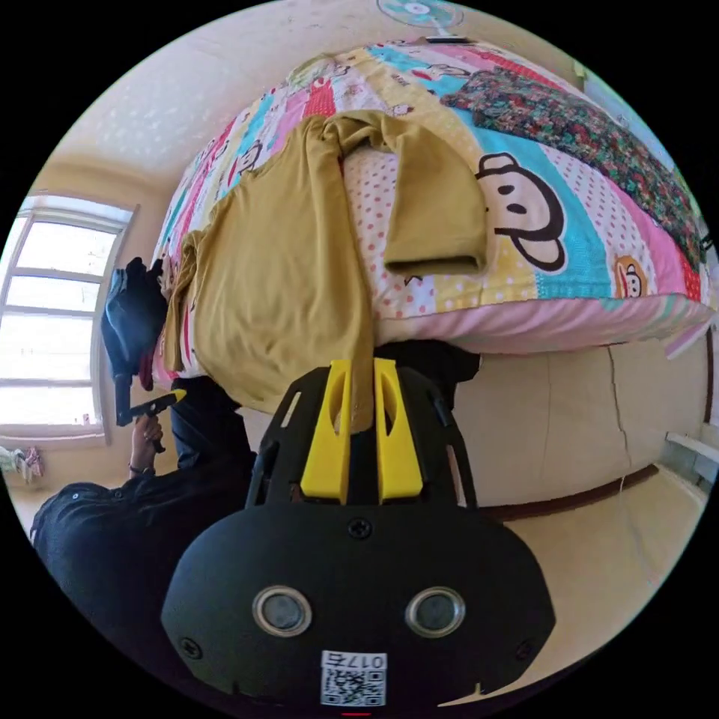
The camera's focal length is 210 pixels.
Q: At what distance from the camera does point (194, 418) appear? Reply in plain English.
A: Close to 0.552 meters.
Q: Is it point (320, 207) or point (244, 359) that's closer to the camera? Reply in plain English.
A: I'd say point (320, 207).
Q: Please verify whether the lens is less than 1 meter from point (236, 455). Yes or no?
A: yes
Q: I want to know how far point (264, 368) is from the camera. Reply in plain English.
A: Close to 0.367 meters.
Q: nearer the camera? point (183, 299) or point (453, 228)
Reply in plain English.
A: I'd say point (453, 228).
